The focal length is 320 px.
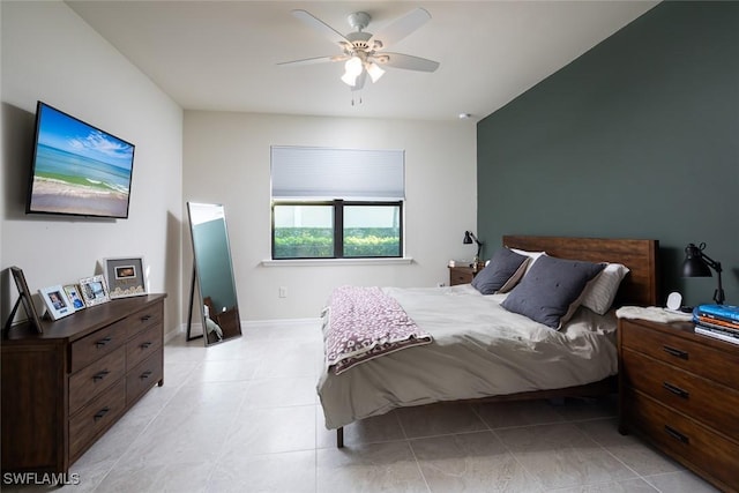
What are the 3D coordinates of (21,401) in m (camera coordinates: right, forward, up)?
(-1.57, 1.43, -0.70)

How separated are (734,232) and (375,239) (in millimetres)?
3118

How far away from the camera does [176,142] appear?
3535 millimetres

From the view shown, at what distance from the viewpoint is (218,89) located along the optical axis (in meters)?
3.17

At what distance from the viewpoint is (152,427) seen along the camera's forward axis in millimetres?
1924

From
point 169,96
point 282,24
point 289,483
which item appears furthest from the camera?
point 169,96

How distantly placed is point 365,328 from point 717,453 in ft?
5.40

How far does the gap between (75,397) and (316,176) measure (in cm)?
300

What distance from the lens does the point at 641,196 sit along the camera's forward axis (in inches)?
85.2

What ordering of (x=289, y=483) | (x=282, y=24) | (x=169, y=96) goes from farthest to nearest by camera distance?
(x=169, y=96), (x=282, y=24), (x=289, y=483)

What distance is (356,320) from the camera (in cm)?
201

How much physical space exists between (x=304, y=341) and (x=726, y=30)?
3.81 m

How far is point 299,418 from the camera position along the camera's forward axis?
2033 mm

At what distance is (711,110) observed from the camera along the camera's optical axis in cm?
177

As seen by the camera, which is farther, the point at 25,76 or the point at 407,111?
the point at 407,111

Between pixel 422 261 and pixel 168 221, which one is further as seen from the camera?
pixel 422 261

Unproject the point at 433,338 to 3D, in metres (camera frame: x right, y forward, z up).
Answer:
(0.36, 1.77, -0.52)

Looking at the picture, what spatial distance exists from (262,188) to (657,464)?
398 centimetres

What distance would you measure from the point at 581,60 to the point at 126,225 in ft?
13.2

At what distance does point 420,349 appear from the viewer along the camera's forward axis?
1.73 meters

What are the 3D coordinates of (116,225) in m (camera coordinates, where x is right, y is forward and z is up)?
(-2.03, 2.54, 0.17)

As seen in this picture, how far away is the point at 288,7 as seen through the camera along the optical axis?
79.3 inches
